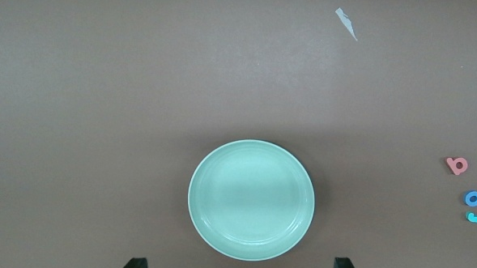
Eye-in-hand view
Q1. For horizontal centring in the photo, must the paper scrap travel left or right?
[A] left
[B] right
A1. A

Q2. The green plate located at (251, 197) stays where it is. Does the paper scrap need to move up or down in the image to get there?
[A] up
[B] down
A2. B

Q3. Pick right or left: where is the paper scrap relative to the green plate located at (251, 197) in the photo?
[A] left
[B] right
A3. B

